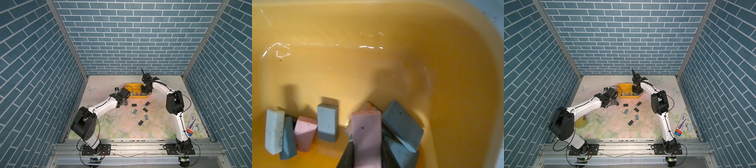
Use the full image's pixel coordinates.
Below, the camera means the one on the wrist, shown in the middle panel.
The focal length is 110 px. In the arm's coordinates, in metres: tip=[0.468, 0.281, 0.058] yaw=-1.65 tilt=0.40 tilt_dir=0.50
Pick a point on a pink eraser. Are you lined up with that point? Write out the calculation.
Pink eraser: pixel (367, 126)
Where the gripper would land: (365, 145)
Offset right in the image ≈ 0.002 m
Offset up in the image ≈ 0.020 m
Image right, in the arm's axes = (cos(yaw), sin(yaw)) = (cos(-1.65), sin(-1.65)) = (-0.079, -0.997)
Image up, in the arm's axes = (-sin(yaw), cos(yaw)) = (0.997, -0.079)
Move = offset right * image right + offset up * image up = 0.002 * (-0.079, -0.997) + 0.020 * (0.997, -0.079) = (0.020, -0.004) m
New position = tip + move = (0.468, 0.281) + (0.020, -0.004) = (0.488, 0.277) m
Length of the move = sqrt(0.020^2 + (-0.004)^2) = 0.02040 m
Lined up (within 0.02 m)? 0.02040 >= 0.02, so no
